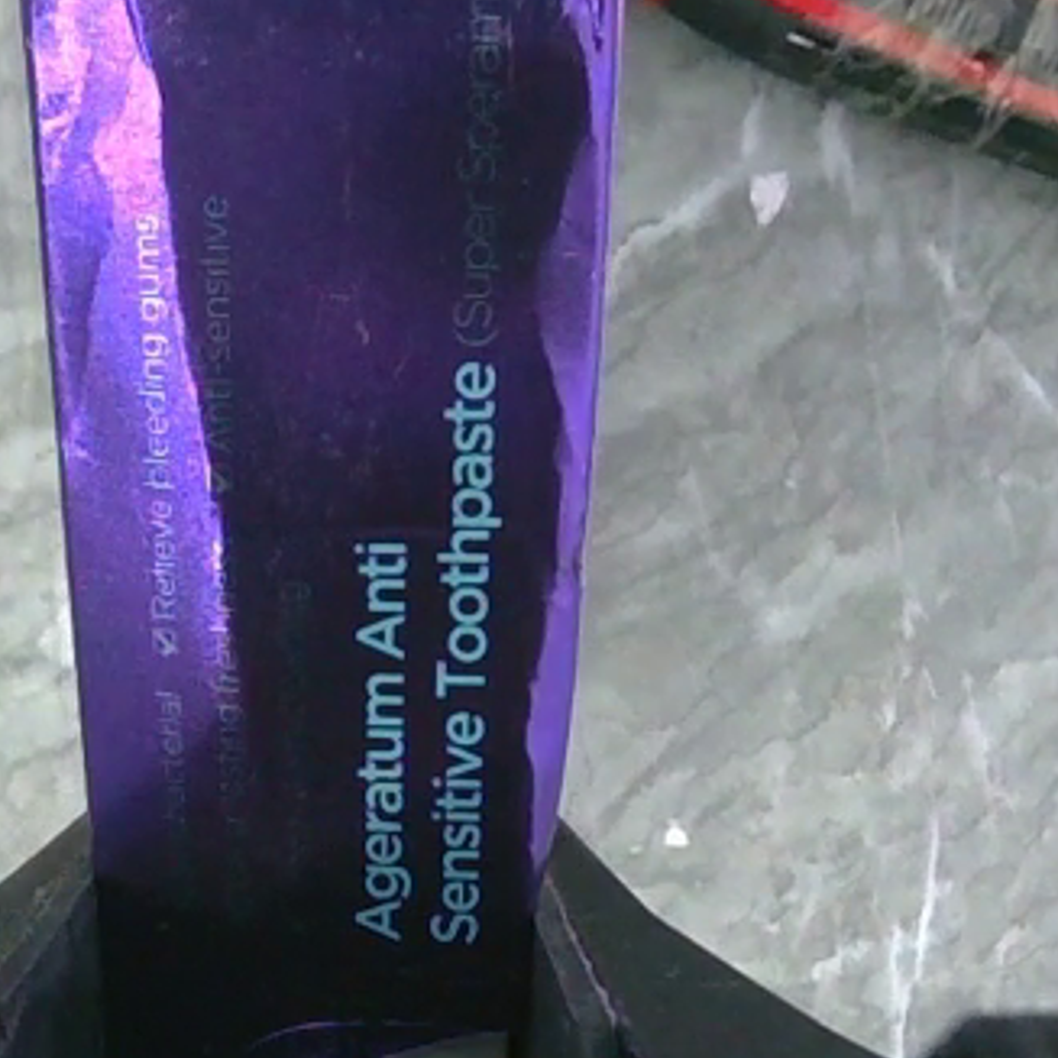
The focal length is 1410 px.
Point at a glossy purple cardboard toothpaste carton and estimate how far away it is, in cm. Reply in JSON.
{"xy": [315, 53], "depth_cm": 8.8}
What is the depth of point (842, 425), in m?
0.267
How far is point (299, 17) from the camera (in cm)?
8.8
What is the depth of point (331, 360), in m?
0.094
